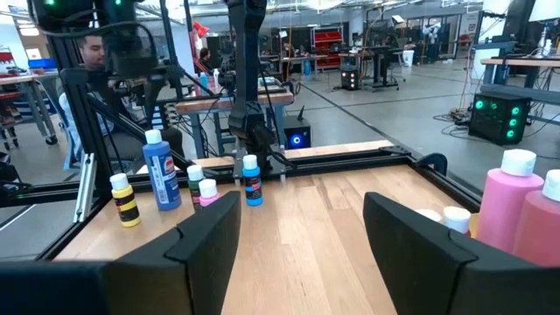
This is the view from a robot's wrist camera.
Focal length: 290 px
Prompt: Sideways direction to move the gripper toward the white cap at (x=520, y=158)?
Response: right

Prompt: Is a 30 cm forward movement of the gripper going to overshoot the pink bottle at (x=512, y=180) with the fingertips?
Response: yes

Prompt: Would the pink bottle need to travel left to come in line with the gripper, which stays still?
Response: yes

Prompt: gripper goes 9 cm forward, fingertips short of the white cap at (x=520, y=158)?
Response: yes

